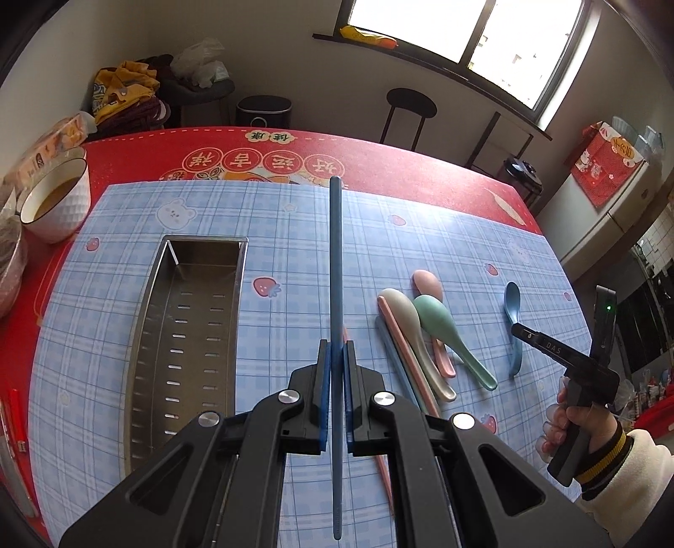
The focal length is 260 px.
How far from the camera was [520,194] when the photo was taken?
1.06m

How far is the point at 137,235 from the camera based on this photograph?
0.871 ft

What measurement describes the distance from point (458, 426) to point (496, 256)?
0.44 metres

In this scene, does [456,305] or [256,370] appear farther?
[456,305]

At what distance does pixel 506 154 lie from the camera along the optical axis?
125.4 cm

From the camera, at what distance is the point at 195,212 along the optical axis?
307 mm

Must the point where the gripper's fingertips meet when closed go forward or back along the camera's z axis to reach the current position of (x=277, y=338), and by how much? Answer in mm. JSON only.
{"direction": "forward", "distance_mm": 114}

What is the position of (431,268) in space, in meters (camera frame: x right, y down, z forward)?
(0.134, -0.017, 0.344)

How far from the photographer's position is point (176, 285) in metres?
0.25

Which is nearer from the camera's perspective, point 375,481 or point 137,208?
point 375,481

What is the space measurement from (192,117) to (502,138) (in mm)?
1688

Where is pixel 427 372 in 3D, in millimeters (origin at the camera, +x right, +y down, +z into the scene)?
(98, 97, 251)

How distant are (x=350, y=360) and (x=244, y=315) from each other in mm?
178

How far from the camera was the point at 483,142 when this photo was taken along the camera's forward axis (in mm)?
1187

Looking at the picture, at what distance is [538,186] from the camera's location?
98.5 cm

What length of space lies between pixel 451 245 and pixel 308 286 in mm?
246

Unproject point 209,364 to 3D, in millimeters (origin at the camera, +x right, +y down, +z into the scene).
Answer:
(-116, 78, 212)

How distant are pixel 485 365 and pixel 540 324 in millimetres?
181

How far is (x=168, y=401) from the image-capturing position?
0.596 feet

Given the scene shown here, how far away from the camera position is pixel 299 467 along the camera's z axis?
0.593 feet

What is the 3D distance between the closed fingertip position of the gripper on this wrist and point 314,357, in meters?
0.12

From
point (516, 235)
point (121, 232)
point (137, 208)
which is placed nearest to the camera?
point (121, 232)

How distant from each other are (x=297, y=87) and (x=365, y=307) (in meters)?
1.12

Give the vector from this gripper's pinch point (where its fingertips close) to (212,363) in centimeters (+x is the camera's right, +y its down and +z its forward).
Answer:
(-11.4, 4.2, 8.3)

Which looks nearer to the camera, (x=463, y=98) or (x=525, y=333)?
(x=525, y=333)

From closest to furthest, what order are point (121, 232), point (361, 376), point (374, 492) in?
1. point (361, 376)
2. point (374, 492)
3. point (121, 232)

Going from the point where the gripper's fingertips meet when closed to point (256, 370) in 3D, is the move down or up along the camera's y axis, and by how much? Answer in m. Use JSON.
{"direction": "down", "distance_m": 0.048}
